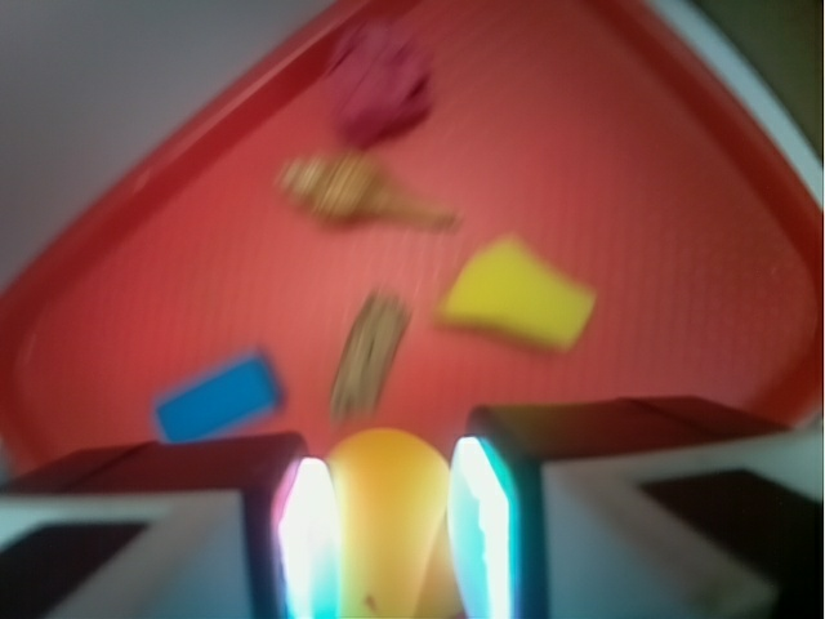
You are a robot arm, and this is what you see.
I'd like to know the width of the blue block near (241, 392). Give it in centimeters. 2.7
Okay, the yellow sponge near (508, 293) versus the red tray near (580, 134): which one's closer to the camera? yellow sponge
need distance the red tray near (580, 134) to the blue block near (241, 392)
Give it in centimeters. 20.6
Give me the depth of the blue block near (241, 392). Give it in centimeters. 19.9
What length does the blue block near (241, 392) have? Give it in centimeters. 6.2
